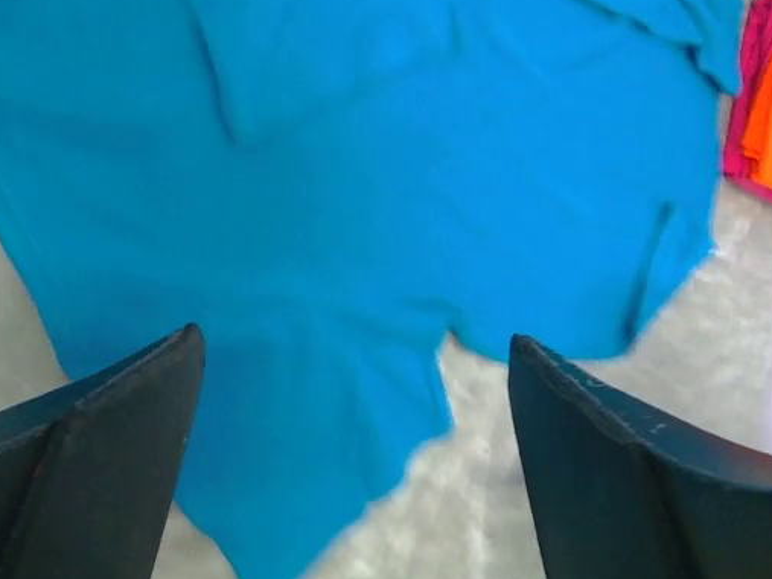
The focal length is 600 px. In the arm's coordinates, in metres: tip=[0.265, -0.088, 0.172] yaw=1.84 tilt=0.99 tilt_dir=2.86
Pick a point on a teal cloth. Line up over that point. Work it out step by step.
Teal cloth: pixel (340, 136)
Going straight down, the gripper lands at: (147, 285)
Error right in the picture ≈ 0.103 m
Error up in the picture ≈ 0.076 m
Picture right, in the arm's axes = (cos(yaw), sin(yaw)) = (cos(1.84), sin(1.84)) = (-0.266, 0.964)
Picture up, in the arm's axes = (-sin(yaw), cos(yaw)) = (-0.964, -0.266)
Move = error right × picture right + error up × picture up = 0.103 × (-0.266, 0.964) + 0.076 × (-0.964, -0.266) = (-0.101, 0.079) m
New position = tip + move = (0.265, -0.088) + (-0.101, 0.079) = (0.164, -0.009) m
Distance to move = √((-0.101)² + 0.079²) = 0.128 m
Lined up before moving (within 0.02 m)? 0.128 ≥ 0.02, so no
